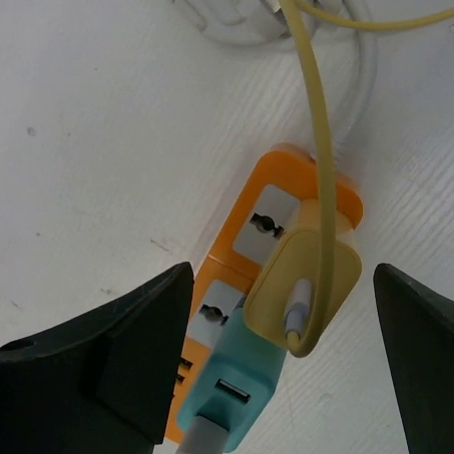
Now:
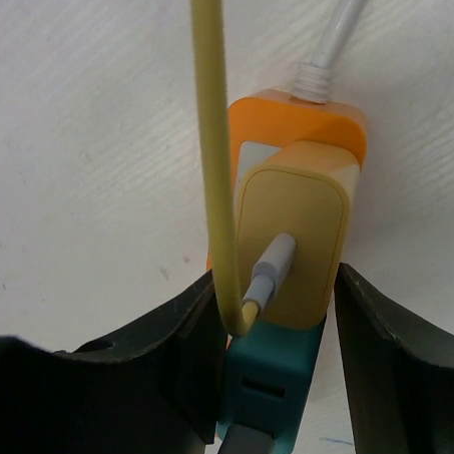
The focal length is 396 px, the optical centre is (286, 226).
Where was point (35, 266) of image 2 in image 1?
out of view
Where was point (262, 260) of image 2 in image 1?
moved
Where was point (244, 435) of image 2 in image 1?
moved
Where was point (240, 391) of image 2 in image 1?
moved
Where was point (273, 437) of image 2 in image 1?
moved
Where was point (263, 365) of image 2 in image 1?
moved
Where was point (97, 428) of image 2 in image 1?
on the gripper
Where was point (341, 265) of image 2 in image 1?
on the gripper
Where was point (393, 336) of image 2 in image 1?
on the gripper
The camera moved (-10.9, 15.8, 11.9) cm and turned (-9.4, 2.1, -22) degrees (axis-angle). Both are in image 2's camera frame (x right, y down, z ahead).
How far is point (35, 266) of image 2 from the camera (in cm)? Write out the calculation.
Same point in image 1: out of view, so can't triangulate
Estimated depth ≈ 21.0 cm
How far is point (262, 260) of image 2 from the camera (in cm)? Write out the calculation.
Same point in image 1: it moved, so can't triangulate
Estimated depth ≈ 9.6 cm
